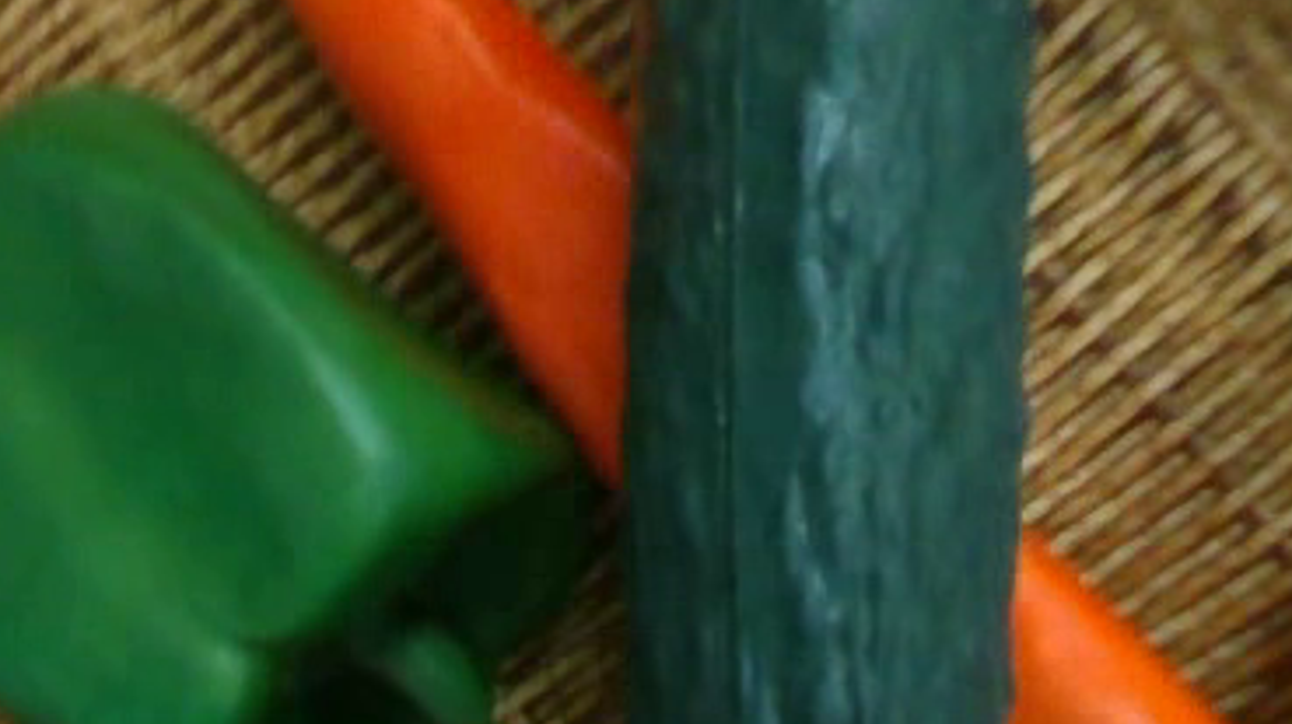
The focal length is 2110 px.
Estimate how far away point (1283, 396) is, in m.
0.248
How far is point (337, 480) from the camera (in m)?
0.219
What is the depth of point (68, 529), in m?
0.230
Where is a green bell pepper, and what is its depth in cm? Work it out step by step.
Position in the image: (201, 512)
Edges: (7, 707), (363, 280)
Apparent span = sqrt((363 - 7)^2 + (707 - 280)^2) = 556 px
Actual span: about 6.1 cm
Depth = focal length * actual span / apparent span = 2110 * 6.1 / 556 = 23.1 cm
